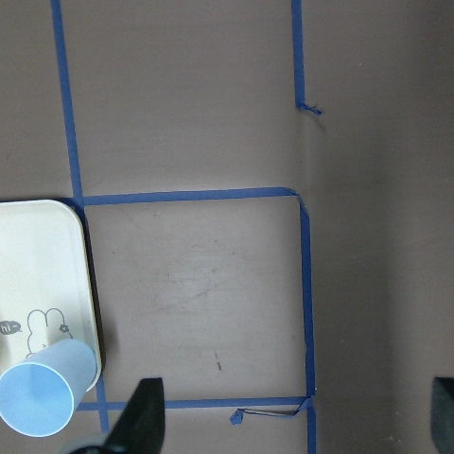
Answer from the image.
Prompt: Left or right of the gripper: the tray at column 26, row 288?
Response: left

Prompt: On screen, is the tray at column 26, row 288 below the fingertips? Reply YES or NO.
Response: NO

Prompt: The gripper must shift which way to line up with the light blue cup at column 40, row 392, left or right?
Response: left

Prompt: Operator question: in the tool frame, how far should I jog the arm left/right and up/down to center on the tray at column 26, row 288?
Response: left by 11.1 inches and down by 1.8 inches

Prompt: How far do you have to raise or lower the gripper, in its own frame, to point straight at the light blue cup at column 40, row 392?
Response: down by 6.0 inches

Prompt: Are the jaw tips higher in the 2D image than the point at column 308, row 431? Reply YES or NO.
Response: YES

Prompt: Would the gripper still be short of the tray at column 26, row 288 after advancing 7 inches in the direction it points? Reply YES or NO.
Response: YES

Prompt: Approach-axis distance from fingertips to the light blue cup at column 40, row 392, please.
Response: about 11.4 inches

